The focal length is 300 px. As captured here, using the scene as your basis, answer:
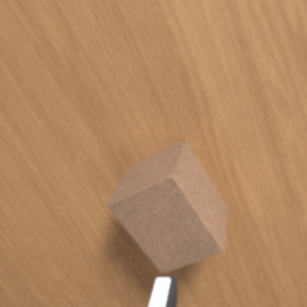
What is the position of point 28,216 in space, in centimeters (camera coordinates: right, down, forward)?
(-11.4, 5.8, 32.0)

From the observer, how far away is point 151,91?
0.751 ft

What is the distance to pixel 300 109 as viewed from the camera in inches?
8.04

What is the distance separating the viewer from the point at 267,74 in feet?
0.655

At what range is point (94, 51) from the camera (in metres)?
0.226

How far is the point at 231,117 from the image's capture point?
0.221 m

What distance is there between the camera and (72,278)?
348 millimetres

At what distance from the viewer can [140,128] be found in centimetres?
24.6

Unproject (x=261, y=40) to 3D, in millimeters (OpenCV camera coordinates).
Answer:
(72, -76, 191)

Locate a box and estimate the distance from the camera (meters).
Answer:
[172, 209], 0.207 meters

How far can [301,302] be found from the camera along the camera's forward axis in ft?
0.950
